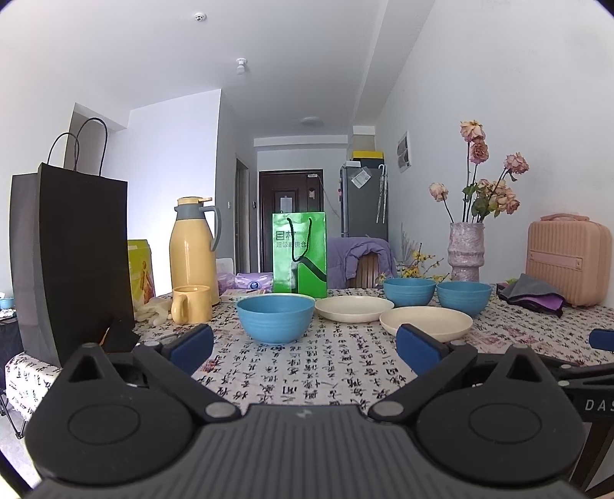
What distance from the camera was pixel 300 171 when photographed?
211.45 inches

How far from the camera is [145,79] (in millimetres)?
2477

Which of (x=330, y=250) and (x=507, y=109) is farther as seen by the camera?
(x=330, y=250)

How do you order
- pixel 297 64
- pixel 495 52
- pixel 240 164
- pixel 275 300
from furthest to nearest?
pixel 240 164, pixel 297 64, pixel 495 52, pixel 275 300

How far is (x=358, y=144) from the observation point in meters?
4.135

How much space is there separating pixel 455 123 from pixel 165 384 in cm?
199.0

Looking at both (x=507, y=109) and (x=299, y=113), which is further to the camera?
(x=299, y=113)

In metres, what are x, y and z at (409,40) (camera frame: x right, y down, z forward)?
(0.914, -1.901, 1.875)

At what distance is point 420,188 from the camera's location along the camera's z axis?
233.6cm

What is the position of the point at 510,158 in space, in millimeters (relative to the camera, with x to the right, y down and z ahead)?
(697, -333, 755)

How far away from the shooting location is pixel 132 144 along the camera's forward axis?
310.6 centimetres

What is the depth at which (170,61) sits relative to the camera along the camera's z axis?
2258 mm

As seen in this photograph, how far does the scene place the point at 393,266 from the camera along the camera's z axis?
1616 mm

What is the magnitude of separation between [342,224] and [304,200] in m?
1.791

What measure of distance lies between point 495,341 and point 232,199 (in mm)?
3783

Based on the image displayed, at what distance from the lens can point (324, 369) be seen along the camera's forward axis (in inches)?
16.38

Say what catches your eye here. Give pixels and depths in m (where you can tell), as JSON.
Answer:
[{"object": "cream plate", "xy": [426, 323]}, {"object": "pink case", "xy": [567, 259]}, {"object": "yellow thermos", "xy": [193, 250], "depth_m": 0.770}, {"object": "black paper bag", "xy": [73, 261], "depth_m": 0.380}]

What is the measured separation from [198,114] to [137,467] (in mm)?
3741
